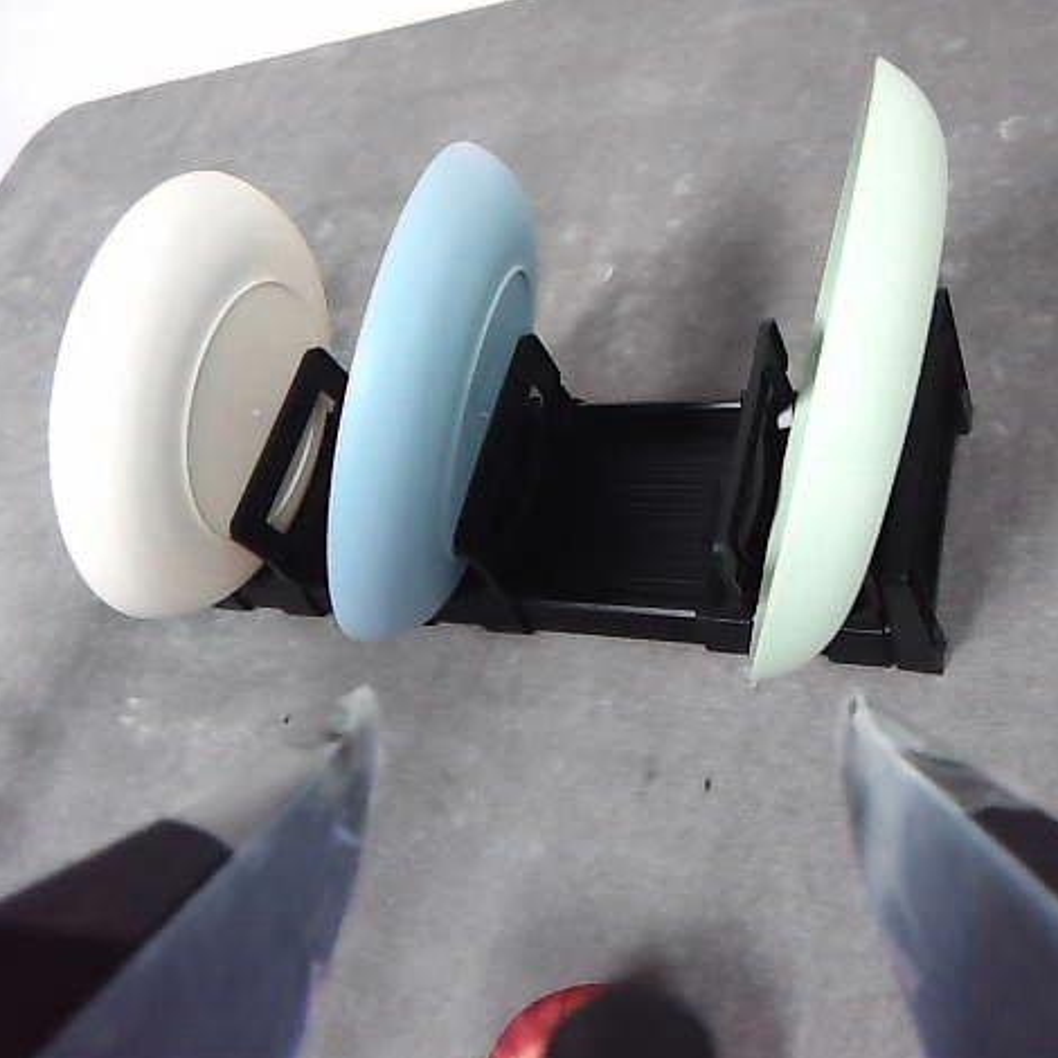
**Next: overall length of the plate seen at <196, 314>. Give it in meters. A rough figure will do.**
close to 0.18 metres

